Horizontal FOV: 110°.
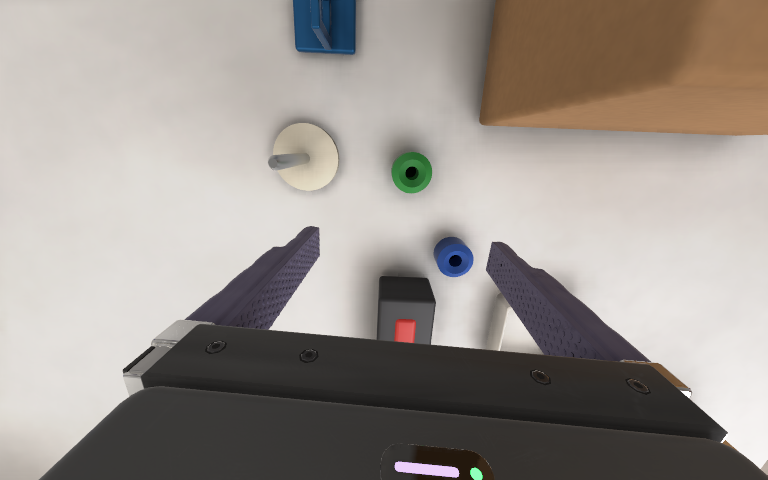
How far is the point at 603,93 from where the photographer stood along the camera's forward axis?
0.349ft

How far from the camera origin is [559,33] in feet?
0.437

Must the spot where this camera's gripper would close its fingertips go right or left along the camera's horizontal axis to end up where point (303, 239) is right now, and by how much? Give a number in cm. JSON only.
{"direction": "left", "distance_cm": 6.8}

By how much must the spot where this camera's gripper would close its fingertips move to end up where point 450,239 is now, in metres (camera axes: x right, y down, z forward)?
(0.053, -0.007, 0.069)

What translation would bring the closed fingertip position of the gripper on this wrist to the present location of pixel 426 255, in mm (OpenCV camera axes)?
(31, 10, 84)

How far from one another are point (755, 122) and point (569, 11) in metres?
0.137

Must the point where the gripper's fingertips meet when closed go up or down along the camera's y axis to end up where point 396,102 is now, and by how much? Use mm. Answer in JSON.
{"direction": "up", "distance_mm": 130}

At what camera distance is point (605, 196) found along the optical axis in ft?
0.886

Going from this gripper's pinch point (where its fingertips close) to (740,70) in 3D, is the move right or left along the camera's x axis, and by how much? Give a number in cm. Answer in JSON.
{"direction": "right", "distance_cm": 8.8}

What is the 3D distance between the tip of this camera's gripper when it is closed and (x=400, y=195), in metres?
0.081

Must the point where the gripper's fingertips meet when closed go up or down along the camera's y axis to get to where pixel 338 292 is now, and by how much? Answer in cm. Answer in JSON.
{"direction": "down", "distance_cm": 5.3}

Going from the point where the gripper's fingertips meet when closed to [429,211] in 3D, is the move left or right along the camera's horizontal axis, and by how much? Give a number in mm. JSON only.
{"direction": "right", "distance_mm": 31}

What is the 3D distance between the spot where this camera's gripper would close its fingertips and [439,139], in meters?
0.116

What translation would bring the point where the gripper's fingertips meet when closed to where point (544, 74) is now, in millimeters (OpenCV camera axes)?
(71, -95, -63)

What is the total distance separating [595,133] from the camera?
0.823 ft

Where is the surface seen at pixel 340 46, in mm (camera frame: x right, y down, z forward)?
(-36, -159, 222)

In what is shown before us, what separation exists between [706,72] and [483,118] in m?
0.164

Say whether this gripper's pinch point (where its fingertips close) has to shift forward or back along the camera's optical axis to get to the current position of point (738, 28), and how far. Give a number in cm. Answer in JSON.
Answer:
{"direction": "back", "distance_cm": 13.3}

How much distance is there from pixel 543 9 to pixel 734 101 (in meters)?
0.097

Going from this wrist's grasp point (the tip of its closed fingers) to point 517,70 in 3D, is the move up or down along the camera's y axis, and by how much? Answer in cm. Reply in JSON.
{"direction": "up", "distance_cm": 11.6}
